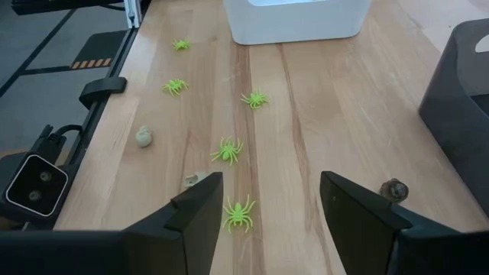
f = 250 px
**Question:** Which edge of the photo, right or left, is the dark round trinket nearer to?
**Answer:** right

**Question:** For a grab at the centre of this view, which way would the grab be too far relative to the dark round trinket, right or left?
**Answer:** left

